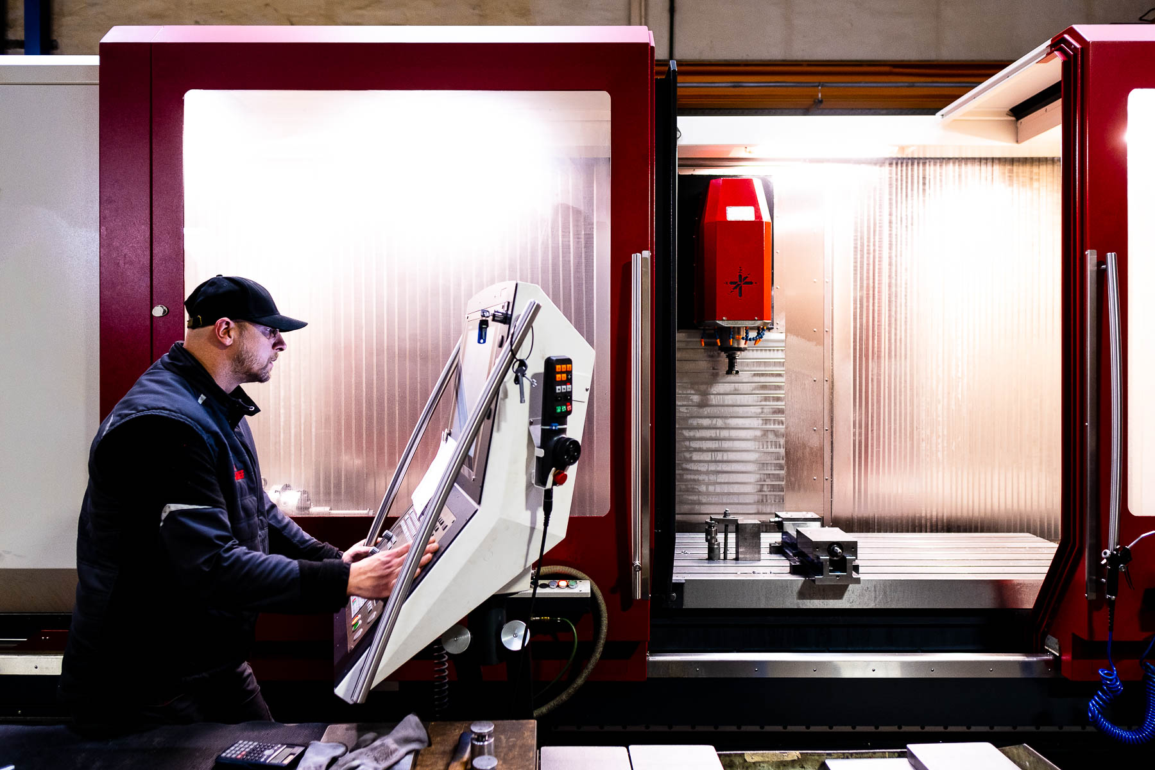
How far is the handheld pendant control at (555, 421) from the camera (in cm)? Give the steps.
Edge pixels: (551, 356), (560, 474)
Real span ≈ 28.5 cm
Span in pixels = √((560 − 551)² + (474 − 356)²) = 118 px
Focal length ≈ 670 px
Distance from the camera = focal length × real span / span in pixels = 670 × 28.5 / 118 = 161.8 cm
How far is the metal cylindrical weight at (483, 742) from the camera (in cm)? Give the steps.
Edge pixels: (482, 721), (484, 769)
Real span ≈ 10.7 cm
Span in pixels = √((484 − 482)² + (769 − 721)²) = 48 px
Distance from the camera = focal length × real span / span in pixels = 670 × 10.7 / 48 = 149.4 cm
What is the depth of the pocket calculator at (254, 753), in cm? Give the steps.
Edge pixels: (219, 755), (301, 755)
Real span ≈ 17.5 cm
Span in pixels = 301 − 219 = 82 px
Distance from the camera = focal length × real span / span in pixels = 670 × 17.5 / 82 = 143.0 cm
